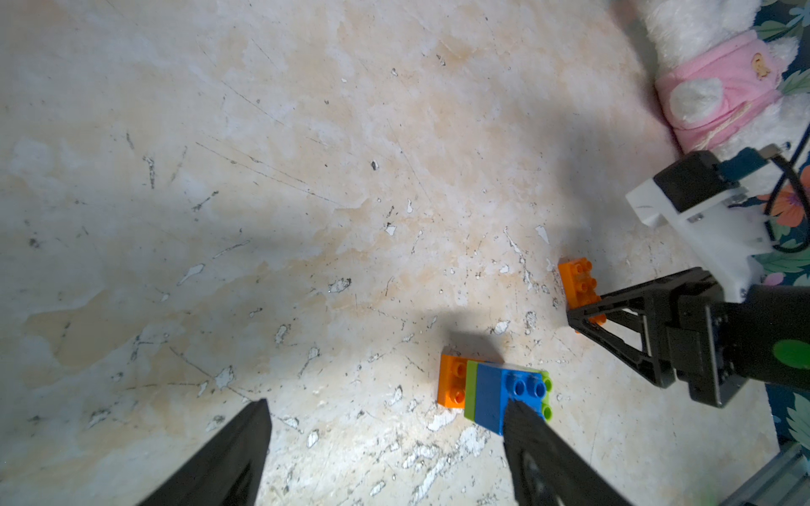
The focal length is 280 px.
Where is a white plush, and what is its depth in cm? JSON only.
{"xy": [687, 25], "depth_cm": 36.2}
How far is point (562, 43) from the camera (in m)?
0.34
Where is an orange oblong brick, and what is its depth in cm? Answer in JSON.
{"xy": [575, 271], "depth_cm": 26.6}
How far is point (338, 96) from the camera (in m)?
0.20
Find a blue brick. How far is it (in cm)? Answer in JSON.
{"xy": [502, 383], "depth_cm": 15.4}
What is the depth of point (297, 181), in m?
0.18
